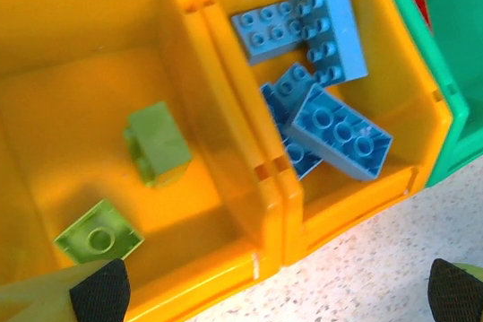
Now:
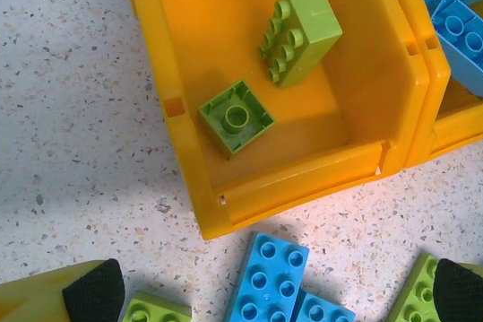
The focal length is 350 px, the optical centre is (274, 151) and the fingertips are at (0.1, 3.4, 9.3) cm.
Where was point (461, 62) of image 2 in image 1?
[331, 155]
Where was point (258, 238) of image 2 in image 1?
out of view
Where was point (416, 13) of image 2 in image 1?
[265, 134]
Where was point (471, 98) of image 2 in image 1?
[350, 179]
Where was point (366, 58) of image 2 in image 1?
[230, 169]
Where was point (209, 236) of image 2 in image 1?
out of view
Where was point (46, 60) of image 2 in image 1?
out of view
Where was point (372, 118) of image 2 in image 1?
[246, 223]
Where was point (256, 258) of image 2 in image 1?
out of view
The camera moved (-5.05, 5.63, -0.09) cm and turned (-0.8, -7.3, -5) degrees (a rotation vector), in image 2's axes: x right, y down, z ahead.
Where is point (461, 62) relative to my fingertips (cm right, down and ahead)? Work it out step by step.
Same point in image 1: (331, 155)
Lens distortion: small
Corrected for the turn = (331, 155) rotated by (0.8, 7.3, 5) degrees = (378, 157)
Disparity in y = 157 − 62 = 95 px
Pixels from centre = 157 − 151 = 6 px
Depth = (focal length × move down − pixels from centre × move ahead) / disparity = (350 × 5.63 − 6 × (-0.09)) / 95 = (1970.5 − (-0.54)) / 95 = 1971.04 / 95 = 20.7 cm
Right of the camera ≈ 11.2 cm
Down from the camera ≈ -5.4 cm
Offset = (right, down, depth) − fingertips = (11.2, -5.4, 20.7) − (0.1, 3.4, 9.3) = (11.1, -8.8, 11.4) cm
If I closed now, would that point be between the fingertips? no
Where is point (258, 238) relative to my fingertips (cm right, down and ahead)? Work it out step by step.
Same point in image 1: out of view, so can't triangulate
Estimated depth ≈ 18.9 cm
Right of the camera = (x − centre x) × depth / focal length = (258 − 274) × 18.9 / 350 = -0.9 cm
Down from the camera = (y − centre y) × depth / focal length = (238 − 151) × 18.9 / 350 = 4.7 cm
Offset = (right, down, depth) − fingertips = (-0.9, 4.7, 18.9) − (0.1, 3.4, 9.3) = (-1.0, 1.3, 9.6) cm
If I closed now, would that point be between the fingertips? no
